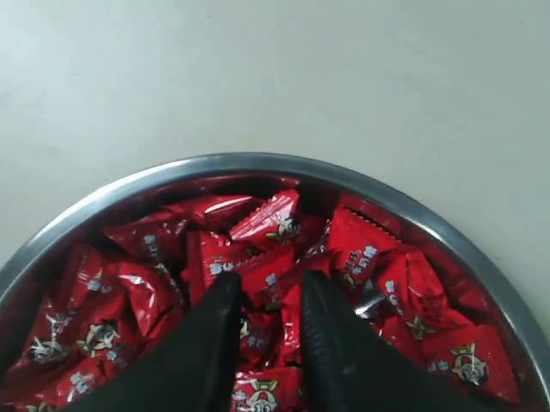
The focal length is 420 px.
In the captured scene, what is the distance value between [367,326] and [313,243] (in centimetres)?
8.3

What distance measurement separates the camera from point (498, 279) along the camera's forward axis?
5.89 inches

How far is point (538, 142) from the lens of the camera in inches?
7.37

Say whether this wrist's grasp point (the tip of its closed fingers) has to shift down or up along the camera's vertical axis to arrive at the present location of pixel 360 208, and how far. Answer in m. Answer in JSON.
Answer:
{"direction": "up", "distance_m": 0.024}

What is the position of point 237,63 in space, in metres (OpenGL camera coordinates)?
(-0.017, 0.059, -0.200)

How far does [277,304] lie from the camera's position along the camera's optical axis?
0.554 ft

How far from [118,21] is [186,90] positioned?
4.8 centimetres

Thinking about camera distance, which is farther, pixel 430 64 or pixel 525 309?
pixel 430 64

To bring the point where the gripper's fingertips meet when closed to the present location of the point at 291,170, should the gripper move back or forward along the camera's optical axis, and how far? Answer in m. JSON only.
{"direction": "forward", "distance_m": 0.037}

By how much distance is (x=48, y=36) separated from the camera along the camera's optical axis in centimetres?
20.7

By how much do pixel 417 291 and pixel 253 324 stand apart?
65 millimetres

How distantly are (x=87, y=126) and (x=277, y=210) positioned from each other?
0.104 meters

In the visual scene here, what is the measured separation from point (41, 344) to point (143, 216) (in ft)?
0.216

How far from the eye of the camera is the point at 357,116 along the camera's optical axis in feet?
0.635

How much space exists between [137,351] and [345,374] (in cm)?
12.3

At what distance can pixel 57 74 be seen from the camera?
20.5 cm

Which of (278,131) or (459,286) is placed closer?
(459,286)

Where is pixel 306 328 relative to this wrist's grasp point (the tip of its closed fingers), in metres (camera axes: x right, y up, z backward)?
(0.010, -0.008, -0.001)

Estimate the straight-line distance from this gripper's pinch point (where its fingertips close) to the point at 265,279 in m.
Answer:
0.044

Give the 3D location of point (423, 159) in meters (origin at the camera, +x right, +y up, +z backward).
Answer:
(0.067, 0.013, -0.190)

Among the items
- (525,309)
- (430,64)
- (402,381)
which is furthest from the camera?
(430,64)

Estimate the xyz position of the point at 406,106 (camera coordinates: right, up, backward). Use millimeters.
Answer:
(60, 37, -192)

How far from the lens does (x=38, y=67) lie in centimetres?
20.6

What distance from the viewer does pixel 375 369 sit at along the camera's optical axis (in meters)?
0.071

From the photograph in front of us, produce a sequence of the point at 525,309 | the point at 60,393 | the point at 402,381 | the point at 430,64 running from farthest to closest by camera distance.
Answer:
the point at 430,64, the point at 60,393, the point at 525,309, the point at 402,381

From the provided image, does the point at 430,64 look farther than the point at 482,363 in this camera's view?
Yes

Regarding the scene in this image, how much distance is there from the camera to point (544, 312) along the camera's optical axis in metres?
0.181
